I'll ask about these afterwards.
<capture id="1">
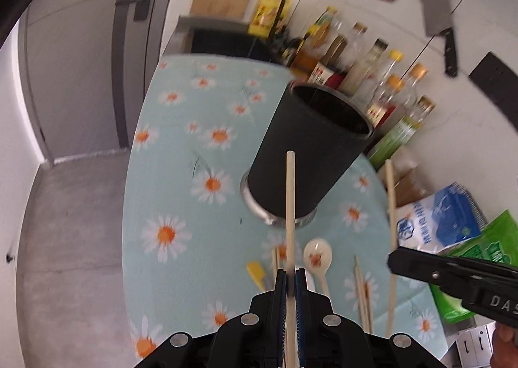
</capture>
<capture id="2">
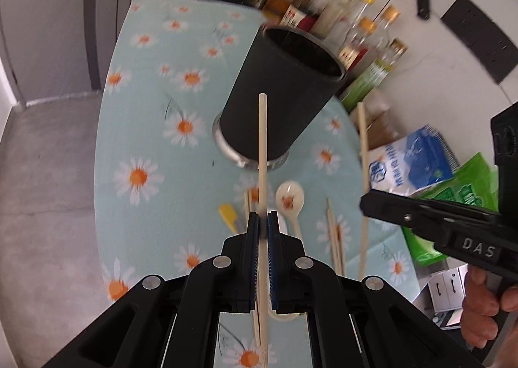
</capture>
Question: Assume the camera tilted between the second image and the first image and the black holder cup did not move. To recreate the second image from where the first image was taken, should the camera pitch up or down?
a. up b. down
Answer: b. down

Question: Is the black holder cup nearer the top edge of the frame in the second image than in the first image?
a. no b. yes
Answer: b. yes

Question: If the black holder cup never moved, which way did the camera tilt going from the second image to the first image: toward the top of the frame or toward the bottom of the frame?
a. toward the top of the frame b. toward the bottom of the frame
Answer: a. toward the top of the frame

